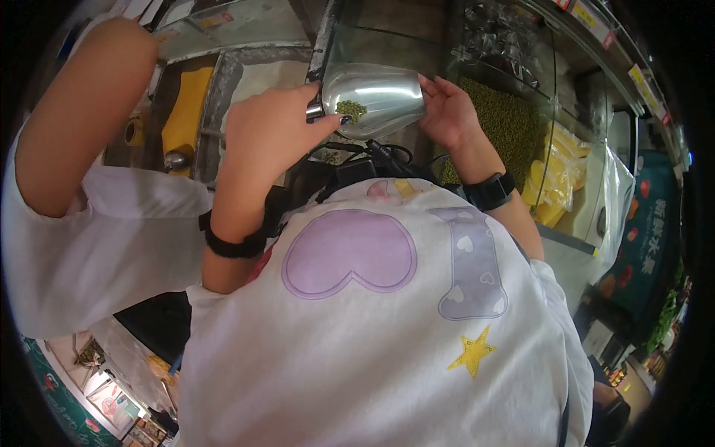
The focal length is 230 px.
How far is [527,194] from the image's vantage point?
1.576ft

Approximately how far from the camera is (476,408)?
0.285 ft

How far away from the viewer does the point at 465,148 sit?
0.24 metres

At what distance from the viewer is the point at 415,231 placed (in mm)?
143

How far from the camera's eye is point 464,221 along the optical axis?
0.482 ft

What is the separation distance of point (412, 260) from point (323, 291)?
56 millimetres

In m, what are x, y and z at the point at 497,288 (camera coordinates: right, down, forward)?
(0.092, 0.039, 0.117)

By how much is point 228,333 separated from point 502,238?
0.649 ft

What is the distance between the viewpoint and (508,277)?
120 millimetres

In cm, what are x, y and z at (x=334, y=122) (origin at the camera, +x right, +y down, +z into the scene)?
(-1.4, -10.1, 21.1)

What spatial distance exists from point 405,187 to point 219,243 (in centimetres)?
20.5

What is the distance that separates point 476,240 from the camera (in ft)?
0.45

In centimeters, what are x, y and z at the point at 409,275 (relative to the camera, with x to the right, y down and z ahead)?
(3.6, 3.0, 13.2)

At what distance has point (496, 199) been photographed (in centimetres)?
22.3

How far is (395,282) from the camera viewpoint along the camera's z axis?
131 millimetres

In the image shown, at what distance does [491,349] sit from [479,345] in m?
0.01
